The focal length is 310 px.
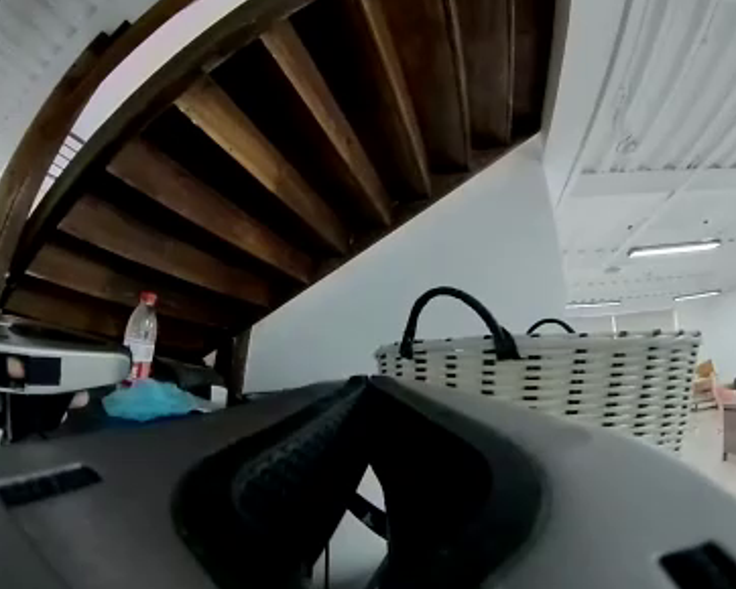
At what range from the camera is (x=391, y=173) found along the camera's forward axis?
143.0 centimetres

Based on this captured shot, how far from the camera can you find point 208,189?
3.347 ft

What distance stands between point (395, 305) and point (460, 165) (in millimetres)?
858

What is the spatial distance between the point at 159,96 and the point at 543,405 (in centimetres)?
93.1

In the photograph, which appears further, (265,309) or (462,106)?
(265,309)

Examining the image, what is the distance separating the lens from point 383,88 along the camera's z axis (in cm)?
89.2

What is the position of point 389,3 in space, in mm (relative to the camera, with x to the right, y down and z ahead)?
(67, -890, 680)

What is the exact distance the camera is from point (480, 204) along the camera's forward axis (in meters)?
1.607

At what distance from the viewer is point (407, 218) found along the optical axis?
1666 millimetres

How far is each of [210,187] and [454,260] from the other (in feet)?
4.037

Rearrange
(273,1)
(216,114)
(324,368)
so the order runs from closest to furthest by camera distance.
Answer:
(273,1)
(216,114)
(324,368)

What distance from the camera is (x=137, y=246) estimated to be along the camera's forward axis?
0.978 m

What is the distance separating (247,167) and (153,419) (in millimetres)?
760

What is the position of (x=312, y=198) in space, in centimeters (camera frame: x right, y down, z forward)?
(-25.1, -42.3, 129.4)

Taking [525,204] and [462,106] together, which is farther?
[525,204]

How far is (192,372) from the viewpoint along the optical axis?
1.349m

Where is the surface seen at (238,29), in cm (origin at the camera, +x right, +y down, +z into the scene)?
(-31.2, -60.7, 51.7)

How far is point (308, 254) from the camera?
5.648 feet

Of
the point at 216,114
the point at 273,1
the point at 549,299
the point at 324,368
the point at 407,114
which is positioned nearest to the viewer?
the point at 273,1

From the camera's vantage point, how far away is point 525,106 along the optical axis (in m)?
1.394

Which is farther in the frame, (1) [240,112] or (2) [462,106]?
(2) [462,106]

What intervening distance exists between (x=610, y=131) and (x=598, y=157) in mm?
315

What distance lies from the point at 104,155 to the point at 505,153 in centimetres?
184.4
